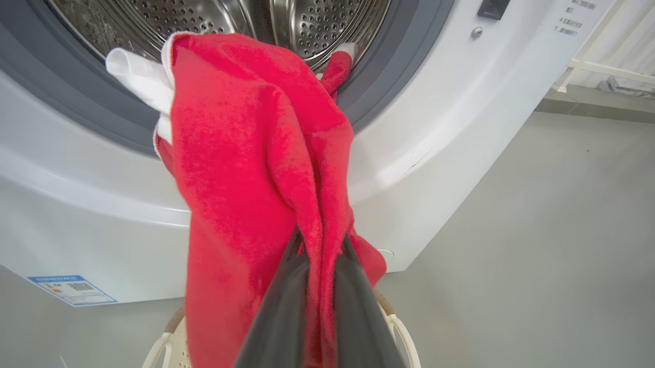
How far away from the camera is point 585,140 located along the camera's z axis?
115.0 cm

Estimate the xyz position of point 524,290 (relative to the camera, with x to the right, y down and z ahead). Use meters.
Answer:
(0.450, 0.215, 0.560)

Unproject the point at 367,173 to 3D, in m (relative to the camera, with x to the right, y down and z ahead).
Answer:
(0.046, -0.028, 0.294)

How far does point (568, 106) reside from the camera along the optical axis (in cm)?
130.9

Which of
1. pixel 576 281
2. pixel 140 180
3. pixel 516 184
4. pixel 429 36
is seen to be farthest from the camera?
pixel 516 184

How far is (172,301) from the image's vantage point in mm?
434

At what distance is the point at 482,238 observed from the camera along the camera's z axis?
64.5 cm

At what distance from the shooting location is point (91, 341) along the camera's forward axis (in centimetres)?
37.9

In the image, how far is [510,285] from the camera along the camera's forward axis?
0.56 m

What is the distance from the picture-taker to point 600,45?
1.20m

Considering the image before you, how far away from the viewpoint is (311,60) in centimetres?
52.3

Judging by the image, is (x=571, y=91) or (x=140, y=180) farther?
(x=571, y=91)

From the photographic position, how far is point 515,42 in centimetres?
20.0

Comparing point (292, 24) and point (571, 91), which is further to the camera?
point (571, 91)

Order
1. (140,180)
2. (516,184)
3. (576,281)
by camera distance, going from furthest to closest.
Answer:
1. (516,184)
2. (576,281)
3. (140,180)

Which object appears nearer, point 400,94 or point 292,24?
point 400,94

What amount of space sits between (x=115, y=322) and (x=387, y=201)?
484mm

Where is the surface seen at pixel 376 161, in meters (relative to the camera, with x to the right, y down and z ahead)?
(0.055, -0.041, 0.284)

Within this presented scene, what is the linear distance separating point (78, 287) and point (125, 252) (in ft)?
0.43

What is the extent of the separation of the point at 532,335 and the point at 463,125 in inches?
20.35

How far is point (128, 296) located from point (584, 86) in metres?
2.31

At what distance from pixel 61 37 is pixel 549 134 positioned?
1570 millimetres

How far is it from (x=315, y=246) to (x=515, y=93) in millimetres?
257
